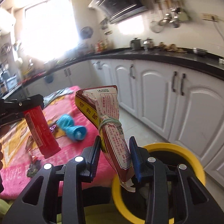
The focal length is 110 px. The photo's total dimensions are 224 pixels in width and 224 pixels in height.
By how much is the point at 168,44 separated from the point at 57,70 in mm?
1657

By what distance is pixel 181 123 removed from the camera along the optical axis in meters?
0.57

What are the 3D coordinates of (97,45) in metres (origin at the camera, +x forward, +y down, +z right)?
(1.794, -1.331, -0.293)

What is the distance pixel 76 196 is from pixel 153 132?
1051mm

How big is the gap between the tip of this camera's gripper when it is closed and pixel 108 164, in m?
0.15

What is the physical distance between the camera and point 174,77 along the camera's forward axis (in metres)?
0.49

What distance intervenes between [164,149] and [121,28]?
1.83 m

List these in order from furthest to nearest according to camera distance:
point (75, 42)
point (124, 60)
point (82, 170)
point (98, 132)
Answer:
point (75, 42) → point (124, 60) → point (98, 132) → point (82, 170)

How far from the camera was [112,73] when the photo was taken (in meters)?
1.15

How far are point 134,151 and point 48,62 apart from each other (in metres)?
1.92

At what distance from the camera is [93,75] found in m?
1.77

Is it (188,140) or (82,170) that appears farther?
(188,140)

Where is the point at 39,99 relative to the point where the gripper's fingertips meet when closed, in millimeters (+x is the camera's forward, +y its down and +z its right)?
(7, -58, -119)

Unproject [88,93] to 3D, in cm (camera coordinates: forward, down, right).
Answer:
(12.0, -2.1, -2.7)

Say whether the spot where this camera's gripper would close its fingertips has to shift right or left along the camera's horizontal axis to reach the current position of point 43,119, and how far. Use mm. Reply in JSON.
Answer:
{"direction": "left", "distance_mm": 113}

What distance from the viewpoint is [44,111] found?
1.908ft

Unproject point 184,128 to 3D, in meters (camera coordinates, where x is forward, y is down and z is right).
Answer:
(0.552, 0.102, 0.463)

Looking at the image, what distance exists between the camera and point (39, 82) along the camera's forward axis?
142.5 cm

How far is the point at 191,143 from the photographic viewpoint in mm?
530

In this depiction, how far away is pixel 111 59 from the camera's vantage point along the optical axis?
101.8 centimetres

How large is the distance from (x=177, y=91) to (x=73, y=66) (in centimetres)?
165.1

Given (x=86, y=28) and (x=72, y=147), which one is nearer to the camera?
(x=72, y=147)

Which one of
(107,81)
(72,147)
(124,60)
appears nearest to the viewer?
(72,147)

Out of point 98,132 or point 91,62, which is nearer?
point 98,132

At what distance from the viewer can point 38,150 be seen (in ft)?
1.04

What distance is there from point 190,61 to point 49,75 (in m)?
1.81

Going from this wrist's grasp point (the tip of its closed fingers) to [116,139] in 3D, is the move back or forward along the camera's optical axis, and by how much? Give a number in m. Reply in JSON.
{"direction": "back", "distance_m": 0.030}
